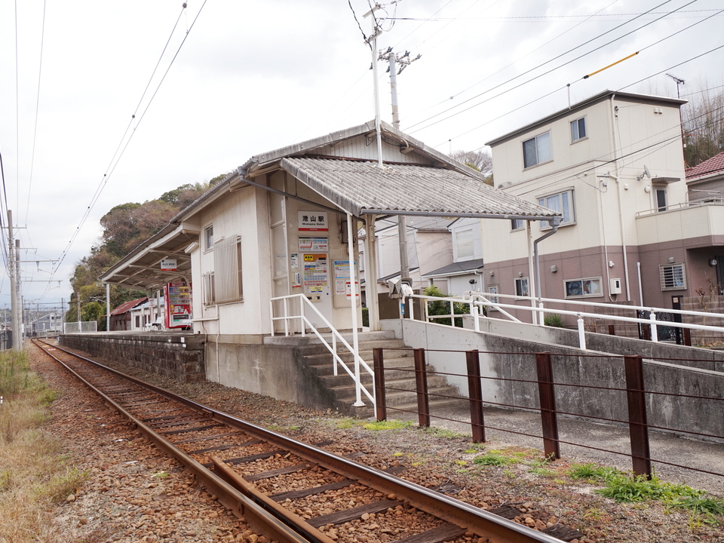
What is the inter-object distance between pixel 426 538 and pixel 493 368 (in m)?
6.06

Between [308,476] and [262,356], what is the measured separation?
21.2 ft

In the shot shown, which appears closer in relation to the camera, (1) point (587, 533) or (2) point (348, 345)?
(1) point (587, 533)

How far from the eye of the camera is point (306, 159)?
11.9 meters

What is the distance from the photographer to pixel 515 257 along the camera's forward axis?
25671mm

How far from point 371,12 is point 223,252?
670 cm

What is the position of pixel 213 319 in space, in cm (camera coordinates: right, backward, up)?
(-412, -1609, -133)

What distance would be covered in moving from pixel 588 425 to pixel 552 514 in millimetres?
4138

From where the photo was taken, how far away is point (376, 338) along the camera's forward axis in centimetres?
1205

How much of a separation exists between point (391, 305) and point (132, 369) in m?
13.8

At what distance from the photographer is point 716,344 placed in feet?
52.4

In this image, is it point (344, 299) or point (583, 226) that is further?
point (583, 226)

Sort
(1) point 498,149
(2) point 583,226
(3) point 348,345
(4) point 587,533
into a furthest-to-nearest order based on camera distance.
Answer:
(1) point 498,149, (2) point 583,226, (3) point 348,345, (4) point 587,533

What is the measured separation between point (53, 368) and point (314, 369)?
19568 mm

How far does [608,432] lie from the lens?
7.89m

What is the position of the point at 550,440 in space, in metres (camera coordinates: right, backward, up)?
(2.06, -6.38, -1.84)

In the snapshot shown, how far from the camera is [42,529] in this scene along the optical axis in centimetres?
488

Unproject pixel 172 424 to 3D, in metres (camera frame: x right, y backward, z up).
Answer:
(-3.18, -9.69, -2.57)

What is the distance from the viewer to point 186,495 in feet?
18.8

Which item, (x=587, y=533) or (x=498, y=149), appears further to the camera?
(x=498, y=149)

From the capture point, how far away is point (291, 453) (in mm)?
7109

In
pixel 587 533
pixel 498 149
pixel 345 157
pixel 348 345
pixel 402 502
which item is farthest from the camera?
pixel 498 149

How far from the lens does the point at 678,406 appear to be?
7.31 m
